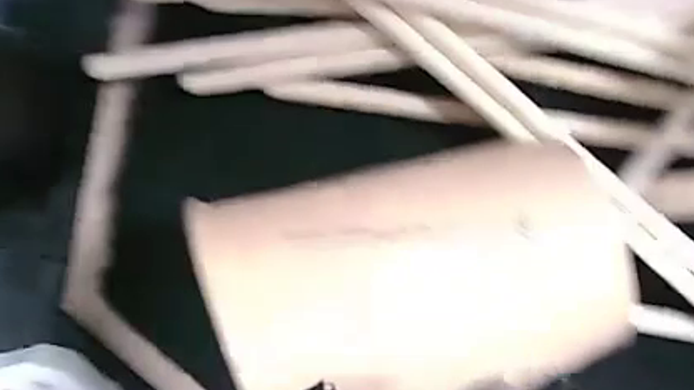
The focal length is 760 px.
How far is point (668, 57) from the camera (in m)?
0.208
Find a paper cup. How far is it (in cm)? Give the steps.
Location: (414, 277)
Edge pixels: (222, 351), (633, 272)
Span in pixels = √((633 − 222)² + (351 − 272)²) = 419 px
Physical span ≈ 9.3 cm
Depth = focal length × physical span / span in pixels = 760 × 9.3 / 419 = 16.9 cm
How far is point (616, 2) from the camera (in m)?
0.200
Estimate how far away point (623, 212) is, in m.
0.215
